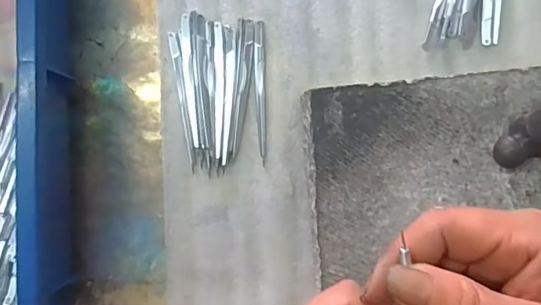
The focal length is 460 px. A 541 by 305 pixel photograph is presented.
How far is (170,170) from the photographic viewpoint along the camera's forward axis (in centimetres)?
35.0

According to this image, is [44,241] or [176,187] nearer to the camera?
[44,241]

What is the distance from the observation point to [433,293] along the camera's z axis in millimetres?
175

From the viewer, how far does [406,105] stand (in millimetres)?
279

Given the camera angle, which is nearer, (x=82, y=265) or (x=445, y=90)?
(x=445, y=90)

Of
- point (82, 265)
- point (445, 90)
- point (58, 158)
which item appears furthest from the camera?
point (82, 265)

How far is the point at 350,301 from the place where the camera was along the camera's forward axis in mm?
196

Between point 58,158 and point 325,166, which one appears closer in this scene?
point 325,166

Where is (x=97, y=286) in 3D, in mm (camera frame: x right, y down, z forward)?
(-131, 101, 356)

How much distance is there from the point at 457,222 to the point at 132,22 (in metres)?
0.287

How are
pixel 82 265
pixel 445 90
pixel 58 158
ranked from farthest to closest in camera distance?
pixel 82 265
pixel 58 158
pixel 445 90

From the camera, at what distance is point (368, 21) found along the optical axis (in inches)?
13.29

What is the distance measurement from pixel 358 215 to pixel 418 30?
0.149 meters

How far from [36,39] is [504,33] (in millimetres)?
324

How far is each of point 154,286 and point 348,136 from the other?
188mm

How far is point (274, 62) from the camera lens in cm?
34.4

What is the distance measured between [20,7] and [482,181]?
0.304m

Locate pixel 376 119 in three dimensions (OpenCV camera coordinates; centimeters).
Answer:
(6.6, -2.1, 28.1)

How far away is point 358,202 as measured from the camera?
0.922ft

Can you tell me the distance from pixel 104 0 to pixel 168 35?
0.212ft

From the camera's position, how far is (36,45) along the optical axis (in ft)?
0.940

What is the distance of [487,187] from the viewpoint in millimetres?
274

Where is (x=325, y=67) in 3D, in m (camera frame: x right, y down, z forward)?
(0.041, -0.065, 0.340)
